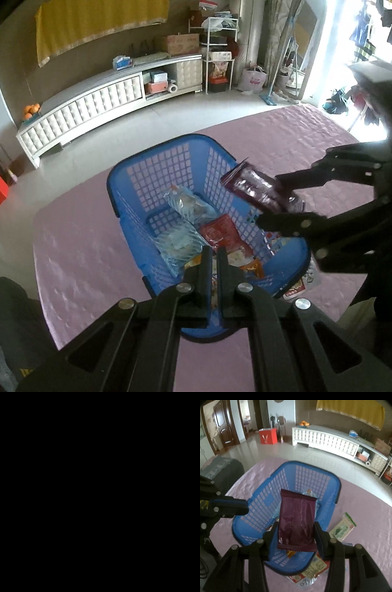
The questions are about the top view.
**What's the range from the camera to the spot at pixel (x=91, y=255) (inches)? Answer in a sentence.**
Looking through the camera, the spot at pixel (x=91, y=255) is about 11.7 in away.

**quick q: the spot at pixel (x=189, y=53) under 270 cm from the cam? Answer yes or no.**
Yes.

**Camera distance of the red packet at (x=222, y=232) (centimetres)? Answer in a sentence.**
The depth of the red packet at (x=222, y=232) is 30.6 cm.

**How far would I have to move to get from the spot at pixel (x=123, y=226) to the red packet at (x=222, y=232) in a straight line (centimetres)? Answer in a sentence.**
A straight line from the spot at pixel (x=123, y=226) to the red packet at (x=222, y=232) would be 16.7 cm long.

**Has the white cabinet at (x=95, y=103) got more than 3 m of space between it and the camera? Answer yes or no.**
No.

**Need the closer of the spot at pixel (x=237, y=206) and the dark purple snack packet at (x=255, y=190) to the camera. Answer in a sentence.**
Depth-wise, of the spot at pixel (x=237, y=206) and the dark purple snack packet at (x=255, y=190), the nearer is the dark purple snack packet at (x=255, y=190).

